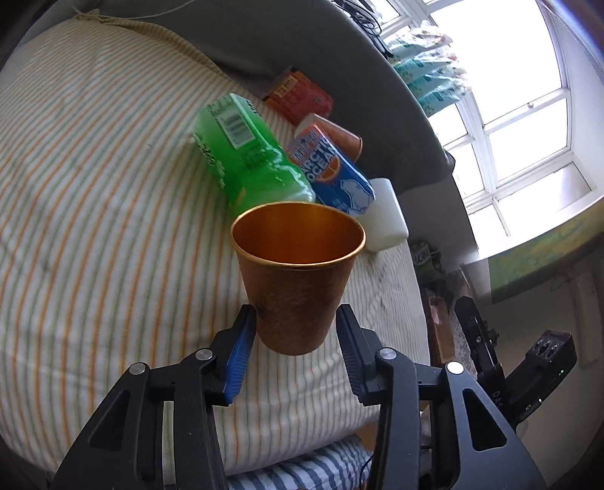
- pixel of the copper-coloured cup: (297,279)
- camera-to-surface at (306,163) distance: 246 mm.
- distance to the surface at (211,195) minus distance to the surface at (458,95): -243 mm.
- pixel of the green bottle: (245,158)
